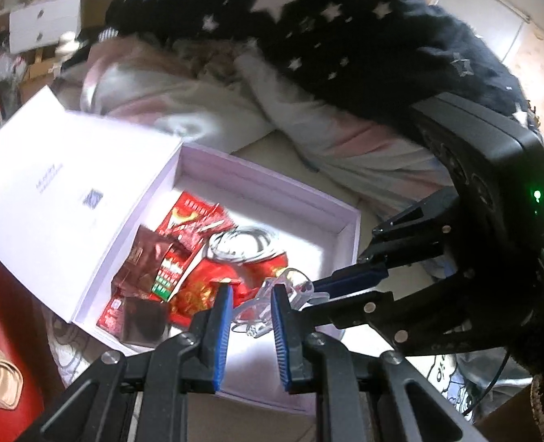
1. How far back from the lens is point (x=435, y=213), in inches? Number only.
5.5
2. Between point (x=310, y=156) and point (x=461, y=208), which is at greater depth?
point (x=310, y=156)
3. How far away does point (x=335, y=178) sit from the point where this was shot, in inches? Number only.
15.0
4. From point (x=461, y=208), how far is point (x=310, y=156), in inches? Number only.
11.0
